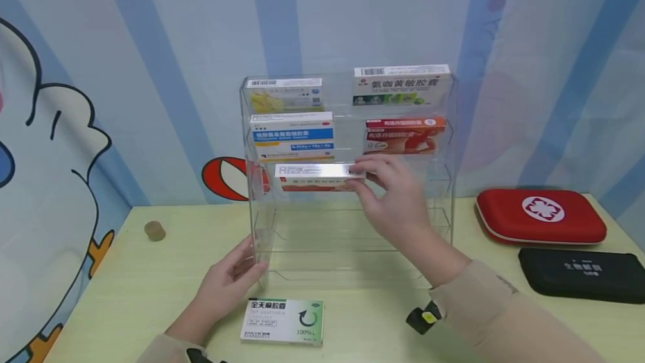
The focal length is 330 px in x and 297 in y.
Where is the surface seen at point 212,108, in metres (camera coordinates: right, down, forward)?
(-0.186, -0.135, 0.547)

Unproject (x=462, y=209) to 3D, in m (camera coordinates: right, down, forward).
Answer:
(0.285, 0.062, 0.689)

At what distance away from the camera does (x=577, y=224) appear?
62.2 cm

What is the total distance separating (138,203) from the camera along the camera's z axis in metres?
0.72

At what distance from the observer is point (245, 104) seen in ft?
1.57

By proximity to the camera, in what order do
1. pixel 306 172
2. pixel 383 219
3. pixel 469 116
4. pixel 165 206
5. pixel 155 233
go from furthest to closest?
1. pixel 165 206
2. pixel 155 233
3. pixel 469 116
4. pixel 306 172
5. pixel 383 219

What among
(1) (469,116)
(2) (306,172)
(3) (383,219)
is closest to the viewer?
(3) (383,219)

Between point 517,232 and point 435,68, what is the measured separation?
38.2 centimetres

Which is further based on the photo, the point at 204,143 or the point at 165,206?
the point at 165,206

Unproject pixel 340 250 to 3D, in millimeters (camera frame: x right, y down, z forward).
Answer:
(33, 144, 635)

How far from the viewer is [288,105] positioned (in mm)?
512

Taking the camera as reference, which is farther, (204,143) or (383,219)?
(204,143)

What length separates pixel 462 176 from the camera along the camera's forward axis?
667 millimetres

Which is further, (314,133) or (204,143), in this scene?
(204,143)

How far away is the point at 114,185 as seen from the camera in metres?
0.66

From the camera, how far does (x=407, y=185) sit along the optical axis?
416mm

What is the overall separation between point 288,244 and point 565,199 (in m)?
0.54

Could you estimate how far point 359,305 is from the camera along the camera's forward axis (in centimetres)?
55.2

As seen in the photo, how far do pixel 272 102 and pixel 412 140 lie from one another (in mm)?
221

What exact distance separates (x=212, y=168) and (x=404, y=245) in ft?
1.37

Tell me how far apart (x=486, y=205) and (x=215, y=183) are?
546 millimetres

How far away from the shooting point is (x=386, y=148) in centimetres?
51.8

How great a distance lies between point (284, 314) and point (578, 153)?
2.066 feet
